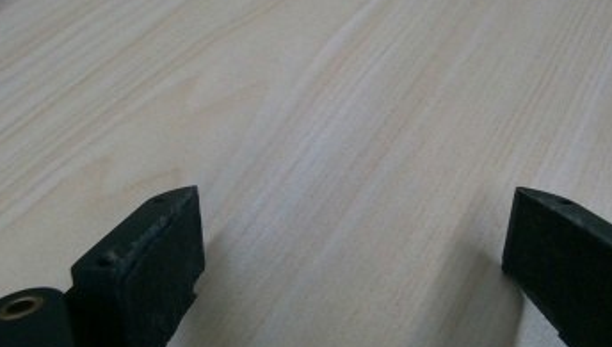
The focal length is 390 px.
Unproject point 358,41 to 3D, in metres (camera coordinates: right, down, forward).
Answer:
(0.020, -0.049, 0.145)

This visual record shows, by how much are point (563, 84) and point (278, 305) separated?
0.122 meters

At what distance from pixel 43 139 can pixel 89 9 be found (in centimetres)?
6.2

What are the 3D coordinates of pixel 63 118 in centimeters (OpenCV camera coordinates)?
(-8.0, -1.8, 13.0)

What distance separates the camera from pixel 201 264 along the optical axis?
10.3cm

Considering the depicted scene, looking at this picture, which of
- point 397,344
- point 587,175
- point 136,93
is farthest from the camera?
point 136,93

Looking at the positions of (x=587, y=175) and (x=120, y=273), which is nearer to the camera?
(x=120, y=273)

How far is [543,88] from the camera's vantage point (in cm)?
13.1

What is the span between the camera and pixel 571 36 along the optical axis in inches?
5.65

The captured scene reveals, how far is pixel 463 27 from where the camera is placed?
14.7 cm

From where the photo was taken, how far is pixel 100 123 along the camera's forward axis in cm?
12.9

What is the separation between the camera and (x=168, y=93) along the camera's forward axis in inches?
5.30

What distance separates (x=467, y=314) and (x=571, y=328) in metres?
0.029

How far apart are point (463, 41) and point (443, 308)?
0.099 metres

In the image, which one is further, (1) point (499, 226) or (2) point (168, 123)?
(2) point (168, 123)

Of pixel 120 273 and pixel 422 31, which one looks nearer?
pixel 120 273

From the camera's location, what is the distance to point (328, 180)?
116 millimetres

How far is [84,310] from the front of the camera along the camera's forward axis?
0.061 meters

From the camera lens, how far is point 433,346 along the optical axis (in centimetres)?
9.3

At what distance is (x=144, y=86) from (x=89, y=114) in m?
0.020

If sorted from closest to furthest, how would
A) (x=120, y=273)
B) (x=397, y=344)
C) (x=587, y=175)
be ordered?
(x=120, y=273), (x=397, y=344), (x=587, y=175)

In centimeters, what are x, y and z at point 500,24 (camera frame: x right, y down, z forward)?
(7.6, -5.8, 14.8)
